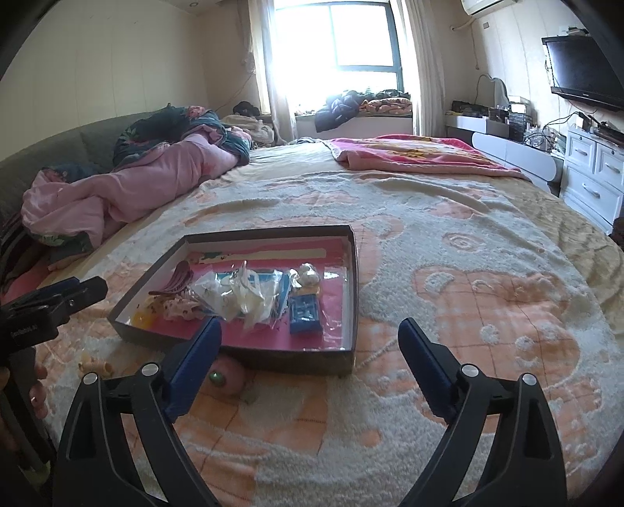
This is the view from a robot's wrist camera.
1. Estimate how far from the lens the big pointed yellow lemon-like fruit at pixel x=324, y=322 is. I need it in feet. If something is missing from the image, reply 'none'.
none
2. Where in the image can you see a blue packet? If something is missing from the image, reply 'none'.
x=306, y=312
